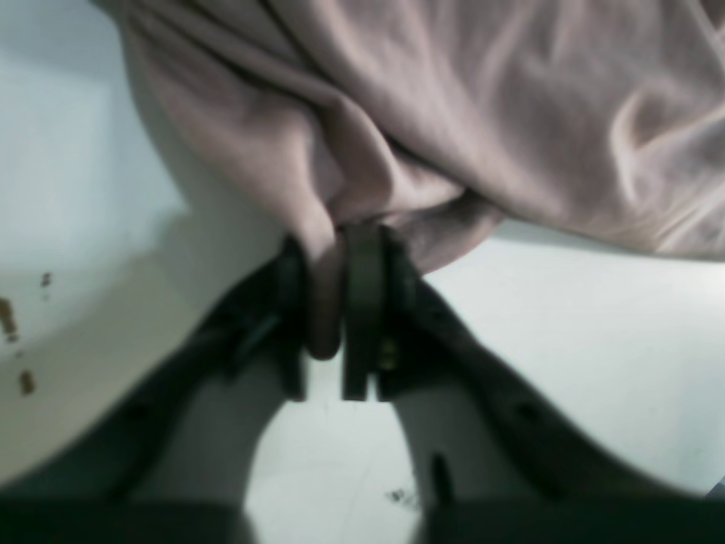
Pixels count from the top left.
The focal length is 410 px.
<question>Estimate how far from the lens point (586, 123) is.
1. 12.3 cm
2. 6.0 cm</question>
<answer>1</answer>
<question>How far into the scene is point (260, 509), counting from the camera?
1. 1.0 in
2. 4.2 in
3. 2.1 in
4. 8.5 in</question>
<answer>2</answer>
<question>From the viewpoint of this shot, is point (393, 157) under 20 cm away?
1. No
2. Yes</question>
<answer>2</answer>
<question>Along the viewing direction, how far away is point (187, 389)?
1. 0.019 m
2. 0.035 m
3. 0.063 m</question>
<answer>3</answer>
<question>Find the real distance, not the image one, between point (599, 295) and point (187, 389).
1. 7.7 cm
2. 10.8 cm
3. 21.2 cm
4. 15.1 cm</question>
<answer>4</answer>
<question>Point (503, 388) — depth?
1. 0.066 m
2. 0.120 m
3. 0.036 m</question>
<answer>1</answer>
